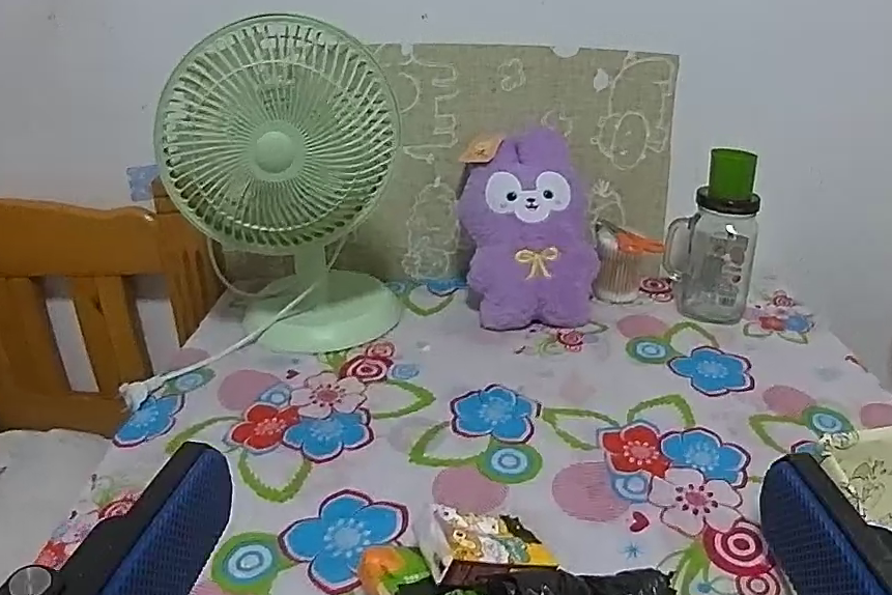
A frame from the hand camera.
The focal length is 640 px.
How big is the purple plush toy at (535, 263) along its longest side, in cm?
21.2 cm.
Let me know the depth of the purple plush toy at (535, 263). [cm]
65.9 cm.
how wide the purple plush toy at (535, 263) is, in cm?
12.6 cm.
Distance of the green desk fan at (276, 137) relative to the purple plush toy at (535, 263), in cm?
29.5 cm.
